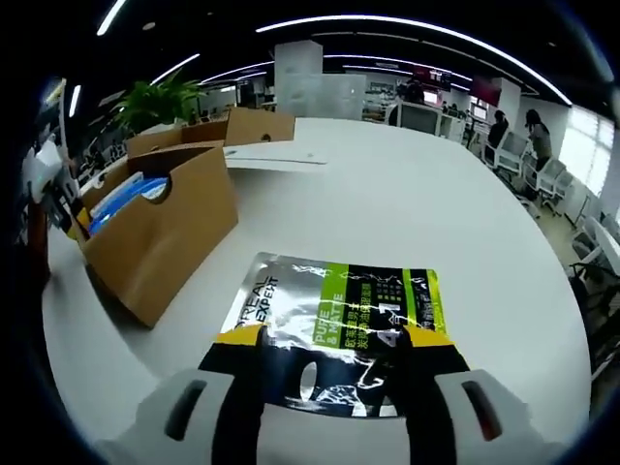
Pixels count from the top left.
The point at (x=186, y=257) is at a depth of 15.3 cm.
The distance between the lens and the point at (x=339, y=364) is 11.1 cm.
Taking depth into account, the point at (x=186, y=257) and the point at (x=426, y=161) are 47.4 cm apart.
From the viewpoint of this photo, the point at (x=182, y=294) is 14.5 cm away.
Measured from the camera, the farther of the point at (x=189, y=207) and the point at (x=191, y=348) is the point at (x=189, y=207).
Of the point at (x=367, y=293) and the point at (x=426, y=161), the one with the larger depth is the point at (x=426, y=161).
